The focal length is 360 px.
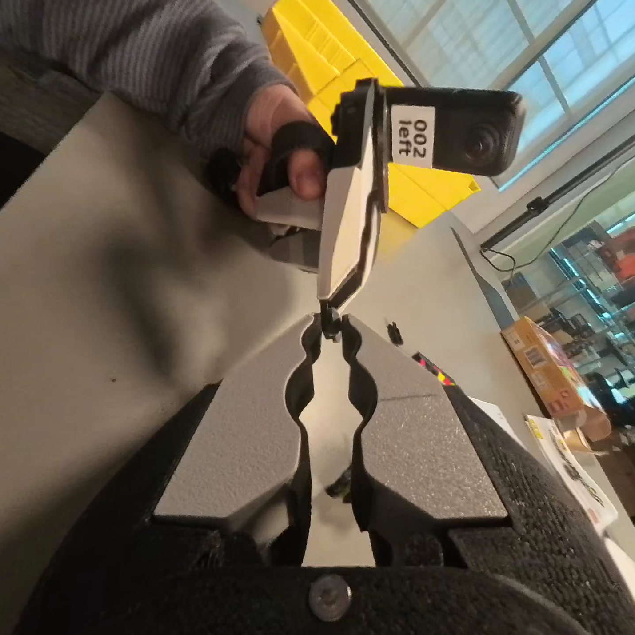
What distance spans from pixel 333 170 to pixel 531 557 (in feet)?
0.535

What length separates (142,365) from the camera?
0.147 meters

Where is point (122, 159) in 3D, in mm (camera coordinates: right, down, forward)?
(-107, -86, 213)

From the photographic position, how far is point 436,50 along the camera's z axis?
2.647 meters

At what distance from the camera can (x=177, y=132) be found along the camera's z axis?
0.865 feet

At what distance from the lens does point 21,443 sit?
108mm

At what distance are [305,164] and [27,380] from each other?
0.148m

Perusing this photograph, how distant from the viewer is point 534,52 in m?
2.680

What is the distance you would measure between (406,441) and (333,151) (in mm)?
149

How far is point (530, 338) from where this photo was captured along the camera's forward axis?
53.7 centimetres

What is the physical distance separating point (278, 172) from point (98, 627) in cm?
19.2

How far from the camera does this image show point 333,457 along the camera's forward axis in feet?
0.599

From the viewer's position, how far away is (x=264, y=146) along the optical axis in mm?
233

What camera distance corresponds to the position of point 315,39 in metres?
0.516

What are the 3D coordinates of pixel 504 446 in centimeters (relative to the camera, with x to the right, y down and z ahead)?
(4.1, 2.8, 7.4)

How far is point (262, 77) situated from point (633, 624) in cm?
27.1

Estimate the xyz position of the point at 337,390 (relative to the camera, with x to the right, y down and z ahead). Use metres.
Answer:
(0.013, 0.046, 0.217)

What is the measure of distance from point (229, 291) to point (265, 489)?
0.503 feet
